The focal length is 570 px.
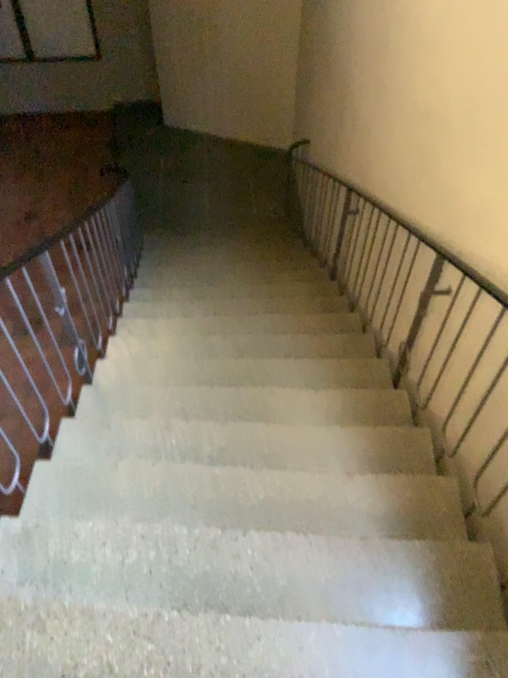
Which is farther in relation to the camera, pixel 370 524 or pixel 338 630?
pixel 370 524

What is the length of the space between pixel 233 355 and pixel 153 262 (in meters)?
1.96

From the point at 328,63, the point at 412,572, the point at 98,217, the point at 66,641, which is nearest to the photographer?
the point at 66,641

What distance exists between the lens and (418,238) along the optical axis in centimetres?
288

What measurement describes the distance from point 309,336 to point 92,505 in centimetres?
189

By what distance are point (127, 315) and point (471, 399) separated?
2.39m

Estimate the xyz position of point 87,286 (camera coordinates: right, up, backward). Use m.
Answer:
(-0.89, 0.25, -3.05)

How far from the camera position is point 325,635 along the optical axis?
152 cm

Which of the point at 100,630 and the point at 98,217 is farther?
the point at 98,217

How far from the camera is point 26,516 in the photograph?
1.93m

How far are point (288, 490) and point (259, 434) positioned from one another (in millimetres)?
408

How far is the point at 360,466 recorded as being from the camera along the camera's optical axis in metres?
2.31

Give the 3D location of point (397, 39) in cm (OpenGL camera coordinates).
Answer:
(78, 158, -308)

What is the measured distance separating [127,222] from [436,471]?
2762 mm

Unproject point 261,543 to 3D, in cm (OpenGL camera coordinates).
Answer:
(3, -68, -184)

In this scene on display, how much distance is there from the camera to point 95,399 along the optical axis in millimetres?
2764

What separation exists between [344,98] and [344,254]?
1.23 metres

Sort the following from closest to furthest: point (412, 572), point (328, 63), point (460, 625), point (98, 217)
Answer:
point (460, 625) < point (412, 572) < point (98, 217) < point (328, 63)

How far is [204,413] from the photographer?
2676 mm

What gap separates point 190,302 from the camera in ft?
13.5

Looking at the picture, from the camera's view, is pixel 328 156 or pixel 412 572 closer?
pixel 412 572

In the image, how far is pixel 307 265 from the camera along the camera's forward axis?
4926mm

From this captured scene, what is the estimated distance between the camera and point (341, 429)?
2.56 metres
